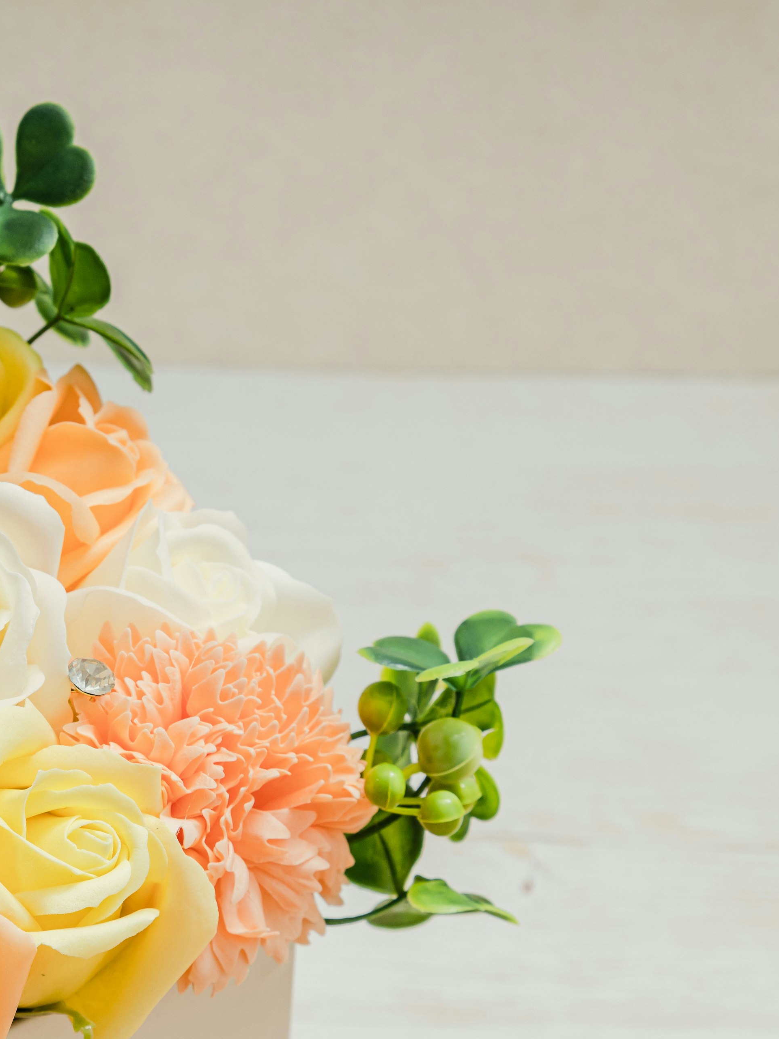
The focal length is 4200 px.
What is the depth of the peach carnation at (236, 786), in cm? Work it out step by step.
Endpoints: (128, 626), (276, 959)
Real span ≈ 5.8 cm
Span in the image = √((276 − 128)² + (959 − 626)²) = 364 px
Depth = focal length × real span ÷ span in the image = 4200 × 5.8 ÷ 364 = 66.9 cm
